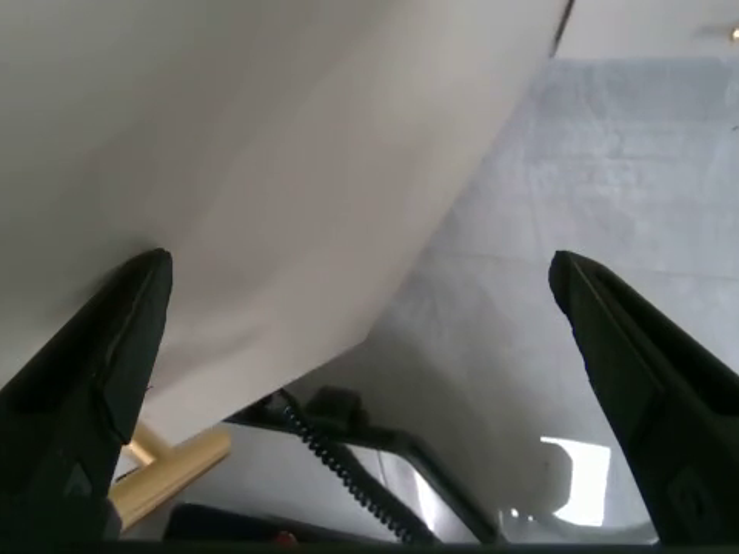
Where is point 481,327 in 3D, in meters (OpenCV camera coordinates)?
(0.151, 0.069, 0.705)

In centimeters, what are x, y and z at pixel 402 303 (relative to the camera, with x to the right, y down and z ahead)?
(4.6, 3.9, 72.9)

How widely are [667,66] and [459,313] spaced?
1.350 feet

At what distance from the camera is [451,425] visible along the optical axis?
71.6cm

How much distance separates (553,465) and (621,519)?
0.098 m

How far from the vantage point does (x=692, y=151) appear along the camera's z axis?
0.665 m

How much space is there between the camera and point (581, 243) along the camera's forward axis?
68.2 centimetres

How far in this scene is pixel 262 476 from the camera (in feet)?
1.717

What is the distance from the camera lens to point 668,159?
26.36 inches

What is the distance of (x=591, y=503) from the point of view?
0.677m

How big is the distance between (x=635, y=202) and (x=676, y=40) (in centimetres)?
19.6

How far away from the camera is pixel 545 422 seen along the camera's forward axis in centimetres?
68.6

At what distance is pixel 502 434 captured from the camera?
0.699m

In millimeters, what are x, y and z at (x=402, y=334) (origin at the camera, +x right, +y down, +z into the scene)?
(46, 83, 728)

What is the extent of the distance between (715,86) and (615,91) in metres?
0.112

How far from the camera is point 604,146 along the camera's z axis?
2.246ft

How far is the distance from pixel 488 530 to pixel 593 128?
0.514 metres

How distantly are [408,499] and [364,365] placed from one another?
259mm

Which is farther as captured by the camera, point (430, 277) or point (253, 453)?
point (430, 277)

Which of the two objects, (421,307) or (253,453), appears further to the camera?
(421,307)
